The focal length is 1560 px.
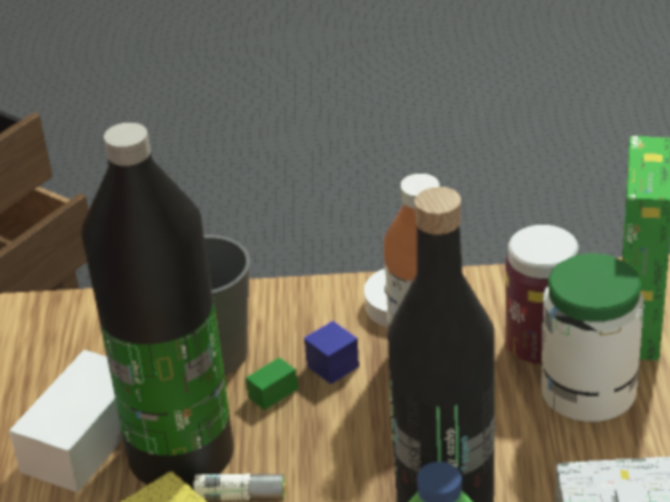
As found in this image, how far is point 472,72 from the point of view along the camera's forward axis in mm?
2905

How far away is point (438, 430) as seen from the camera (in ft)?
3.61

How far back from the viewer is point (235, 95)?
2893 mm

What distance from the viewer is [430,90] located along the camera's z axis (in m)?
2.87

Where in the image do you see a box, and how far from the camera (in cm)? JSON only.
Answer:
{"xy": [69, 426], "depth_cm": 124.4}

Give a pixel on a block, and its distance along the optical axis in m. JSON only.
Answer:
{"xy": [271, 382], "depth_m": 1.306}

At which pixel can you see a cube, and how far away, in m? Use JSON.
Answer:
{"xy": [331, 352], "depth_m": 1.318}
